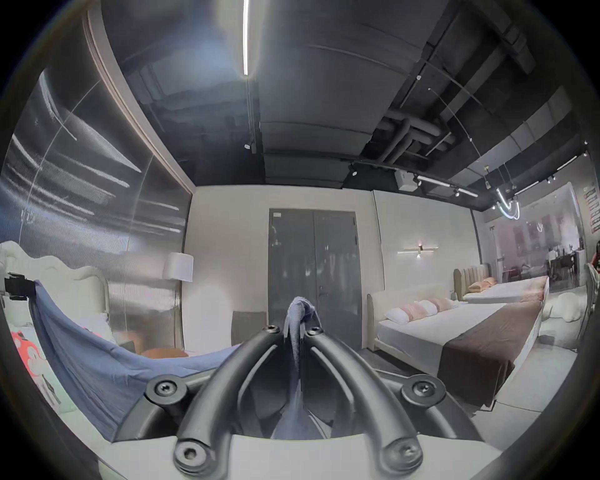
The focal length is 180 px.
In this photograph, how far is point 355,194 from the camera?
3060 millimetres

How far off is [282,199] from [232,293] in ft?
5.495

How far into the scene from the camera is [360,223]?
9.609 ft

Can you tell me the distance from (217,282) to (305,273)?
1316mm

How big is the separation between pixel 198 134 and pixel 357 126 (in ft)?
9.193

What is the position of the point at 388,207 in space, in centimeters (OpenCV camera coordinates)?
(168.5, -63.3, 306.5)

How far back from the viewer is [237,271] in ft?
8.173

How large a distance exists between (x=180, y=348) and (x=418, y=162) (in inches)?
234.34

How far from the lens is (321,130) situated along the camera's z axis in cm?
177.8

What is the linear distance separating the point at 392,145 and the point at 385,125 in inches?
17.33

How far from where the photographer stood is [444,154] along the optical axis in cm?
268.4

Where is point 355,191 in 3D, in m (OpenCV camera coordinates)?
(1.011, -0.915, 3.076)

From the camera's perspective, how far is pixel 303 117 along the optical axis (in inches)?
61.86

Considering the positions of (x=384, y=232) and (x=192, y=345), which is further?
(x=384, y=232)

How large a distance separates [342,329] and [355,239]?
1470 mm

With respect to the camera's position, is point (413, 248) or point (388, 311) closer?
point (388, 311)

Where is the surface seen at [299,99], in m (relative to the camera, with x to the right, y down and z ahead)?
(-0.007, -1.345, 1.349)

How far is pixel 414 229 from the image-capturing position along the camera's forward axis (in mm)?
3032

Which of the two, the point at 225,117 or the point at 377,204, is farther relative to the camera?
the point at 377,204

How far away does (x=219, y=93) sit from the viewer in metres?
1.723

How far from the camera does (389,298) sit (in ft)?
8.096
